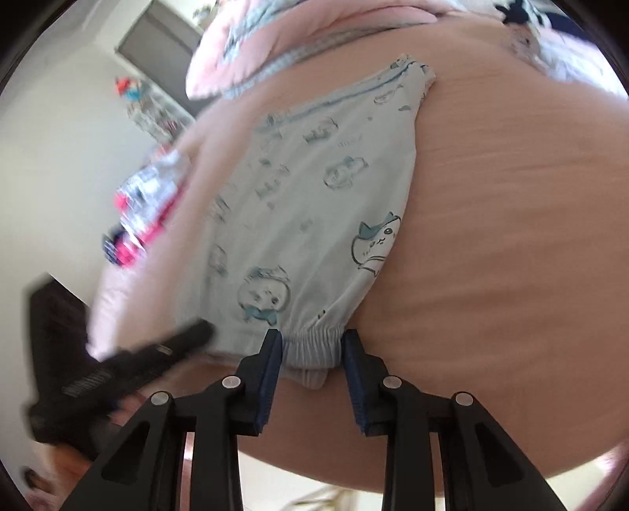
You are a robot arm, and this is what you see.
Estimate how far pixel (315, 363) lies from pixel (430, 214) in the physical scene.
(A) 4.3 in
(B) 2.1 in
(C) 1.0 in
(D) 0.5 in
(A)
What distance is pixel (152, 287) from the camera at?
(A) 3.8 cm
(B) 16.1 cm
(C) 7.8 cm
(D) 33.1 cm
(D)
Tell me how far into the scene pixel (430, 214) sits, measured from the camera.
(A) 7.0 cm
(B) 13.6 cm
(B)
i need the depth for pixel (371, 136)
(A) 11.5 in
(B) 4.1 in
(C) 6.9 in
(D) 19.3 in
(C)
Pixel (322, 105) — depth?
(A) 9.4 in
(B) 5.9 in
(A)
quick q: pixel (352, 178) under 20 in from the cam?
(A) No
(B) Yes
(B)
